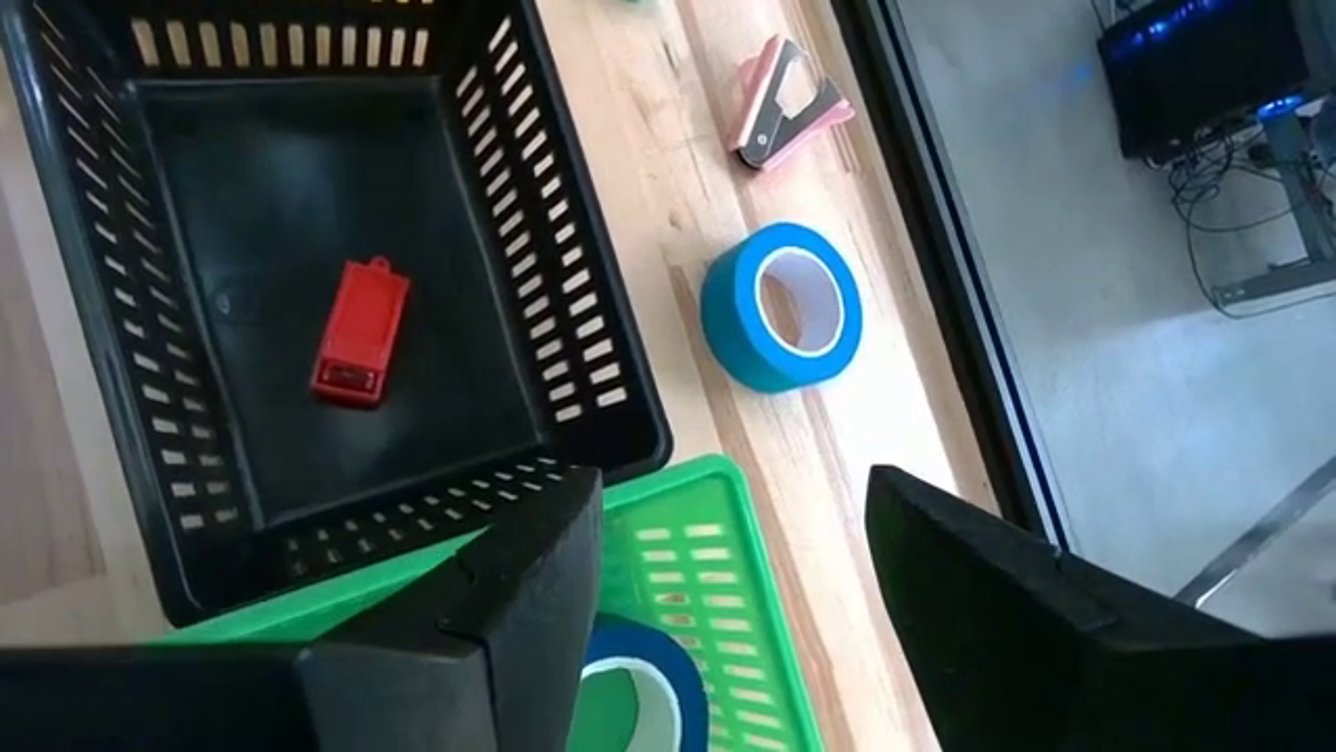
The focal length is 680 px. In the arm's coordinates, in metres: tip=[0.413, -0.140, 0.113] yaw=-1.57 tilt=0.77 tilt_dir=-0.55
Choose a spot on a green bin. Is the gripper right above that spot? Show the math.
Green bin: pixel (689, 585)
Spot straight below the gripper: (539, 530)
Offset right in the image ≈ 0.041 m
Offset up in the image ≈ -0.017 m
Image right, in the arm's axes = (cos(yaw), sin(yaw)) = (cos(-1.57), sin(-1.57)) = (0.001, -1.000)
Image up, in the arm's axes = (-sin(yaw), cos(yaw)) = (1.000, 0.001)
Move = offset right × image right + offset up × image up = 0.041 × (0.001, -1.000) + (-0.017) × (1.000, 0.001) = (-0.017, -0.041) m
Goal = tip + move = (0.413, -0.140) + (-0.017, -0.041) = (0.396, -0.181) m
Distance to move = √((-0.017)² + (-0.041)²) = 0.044 m
Lined up (within 0.02 m)? 0.044 ≥ 0.02, so no
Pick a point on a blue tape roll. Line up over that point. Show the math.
Blue tape roll: pixel (625, 700)
Spot straight below the gripper: (539, 530)
Offset right in the image ≈ 0.030 m
Offset up in the image ≈ -0.052 m
Image right, in the arm's axes = (cos(yaw), sin(yaw)) = (cos(-1.57), sin(-1.57)) = (0.001, -1.000)
Image up, in the arm's axes = (-sin(yaw), cos(yaw)) = (1.000, 0.001)
Move = offset right × image right + offset up × image up = 0.030 × (0.001, -1.000) + (-0.052) × (1.000, 0.001) = (-0.052, -0.030) m
Goal = tip + move = (0.413, -0.140) + (-0.052, -0.030) = (0.361, -0.170) m
Distance to move = √((-0.052)² + (-0.030)²) = 0.060 m
Lined up before moving (within 0.02 m)? 0.060 ≥ 0.02, so no
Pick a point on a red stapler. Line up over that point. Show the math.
Red stapler: pixel (358, 331)
Spot straight below the gripper: (539, 530)
Offset right in the image ≈ -0.059 m
Offset up in the image ≈ 0.047 m
Image right, in the arm's axes = (cos(yaw), sin(yaw)) = (cos(-1.57), sin(-1.57)) = (0.001, -1.000)
Image up, in the arm's axes = (-sin(yaw), cos(yaw)) = (1.000, 0.001)
Move = offset right × image right + offset up × image up = -0.059 × (0.001, -1.000) + 0.047 × (1.000, 0.001) = (0.047, 0.059) m
Goal = tip + move = (0.413, -0.140) + (0.047, 0.059) = (0.460, -0.081) m
Distance to move = √(0.047² + 0.059²) = 0.075 m
Lined up before moving (within 0.02 m)? 0.075 ≥ 0.02, so no
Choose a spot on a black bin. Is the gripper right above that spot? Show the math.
Black bin: pixel (522, 249)
Spot straight below the gripper: (539, 530)
Offset right in the image ≈ -0.017 m
Offset up in the image ≈ 0.082 m
Image right, in the arm's axes = (cos(yaw), sin(yaw)) = (cos(-1.57), sin(-1.57)) = (0.001, -1.000)
Image up, in the arm's axes = (-sin(yaw), cos(yaw)) = (1.000, 0.001)
Move = offset right × image right + offset up × image up = -0.017 × (0.001, -1.000) + 0.082 × (1.000, 0.001) = (0.082, 0.017) m
Goal = tip + move = (0.413, -0.140) + (0.082, 0.017) = (0.495, -0.123) m
Distance to move = √(0.082² + 0.017²) = 0.084 m
Lined up (within 0.02 m)? 0.084 ≥ 0.02, so no
